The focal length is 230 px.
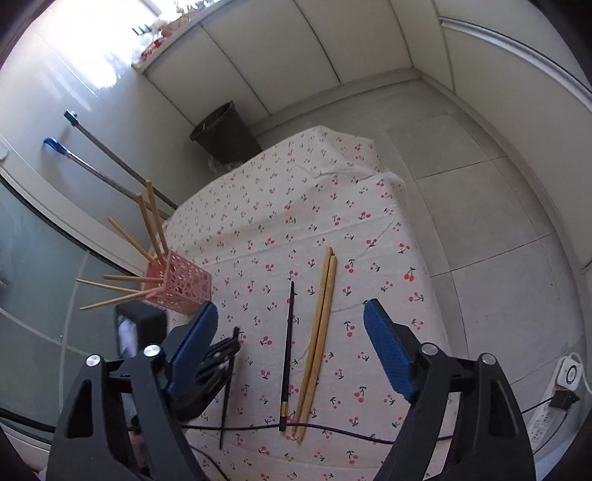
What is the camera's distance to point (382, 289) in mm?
243

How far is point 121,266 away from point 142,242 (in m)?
0.213

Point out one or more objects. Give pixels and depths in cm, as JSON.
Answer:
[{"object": "loose black chopstick", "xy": [288, 351], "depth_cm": 25.7}]

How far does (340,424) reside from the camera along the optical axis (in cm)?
18.4

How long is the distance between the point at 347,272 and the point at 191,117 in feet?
4.017

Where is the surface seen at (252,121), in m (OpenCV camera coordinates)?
(-0.211, -0.666, 1.095)

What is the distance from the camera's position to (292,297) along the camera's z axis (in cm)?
29.5

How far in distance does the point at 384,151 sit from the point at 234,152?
648 millimetres

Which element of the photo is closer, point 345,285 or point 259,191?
point 345,285

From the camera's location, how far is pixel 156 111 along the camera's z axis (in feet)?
2.735

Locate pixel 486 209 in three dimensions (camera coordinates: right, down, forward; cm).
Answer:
(51.2, -9.2, 43.1)

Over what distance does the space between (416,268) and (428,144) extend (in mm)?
618

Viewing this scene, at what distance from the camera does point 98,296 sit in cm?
41.6

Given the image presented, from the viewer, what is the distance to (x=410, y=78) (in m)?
0.822

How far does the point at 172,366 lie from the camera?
0.064 meters

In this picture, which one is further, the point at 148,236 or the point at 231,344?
the point at 148,236

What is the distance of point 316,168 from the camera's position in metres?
0.388

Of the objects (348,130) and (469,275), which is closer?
(469,275)
